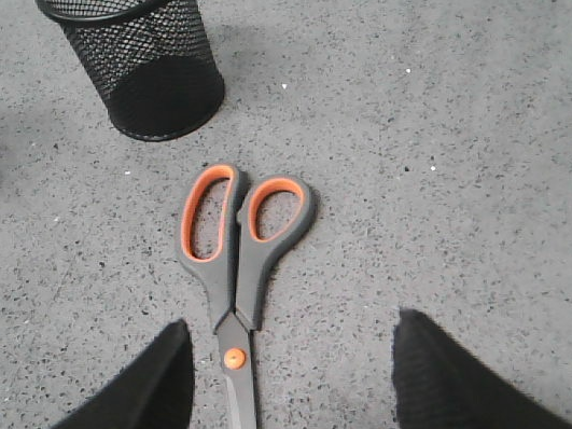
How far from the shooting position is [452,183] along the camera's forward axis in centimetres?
30.0

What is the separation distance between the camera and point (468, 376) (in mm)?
84

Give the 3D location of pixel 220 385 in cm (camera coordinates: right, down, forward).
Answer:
(-3.1, 8.2, 25.5)

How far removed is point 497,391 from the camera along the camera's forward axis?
0.262ft

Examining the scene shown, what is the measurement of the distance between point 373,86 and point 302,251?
13.5 centimetres

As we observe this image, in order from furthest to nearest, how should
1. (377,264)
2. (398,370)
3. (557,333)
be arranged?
(377,264) → (557,333) → (398,370)

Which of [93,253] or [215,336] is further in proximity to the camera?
[93,253]

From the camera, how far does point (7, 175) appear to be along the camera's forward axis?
1.167 ft

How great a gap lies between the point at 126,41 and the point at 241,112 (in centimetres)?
9.3

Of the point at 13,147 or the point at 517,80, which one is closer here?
the point at 517,80

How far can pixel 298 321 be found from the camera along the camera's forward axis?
26.7 cm

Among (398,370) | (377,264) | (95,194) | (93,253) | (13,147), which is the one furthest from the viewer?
(13,147)

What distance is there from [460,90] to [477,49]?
42mm

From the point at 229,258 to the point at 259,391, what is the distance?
7.0 centimetres

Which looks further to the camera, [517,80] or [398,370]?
[517,80]

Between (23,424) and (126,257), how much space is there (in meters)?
0.10

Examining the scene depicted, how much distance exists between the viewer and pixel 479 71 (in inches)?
13.68

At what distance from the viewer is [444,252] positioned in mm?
276

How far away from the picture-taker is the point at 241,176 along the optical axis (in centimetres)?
31.4

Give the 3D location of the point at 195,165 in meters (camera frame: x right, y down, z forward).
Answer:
(-0.058, -0.031, 0.337)

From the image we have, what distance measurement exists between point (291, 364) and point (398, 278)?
0.229 ft

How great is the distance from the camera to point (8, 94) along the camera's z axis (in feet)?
1.33

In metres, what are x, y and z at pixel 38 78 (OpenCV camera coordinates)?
(-0.190, -0.105, 0.411)
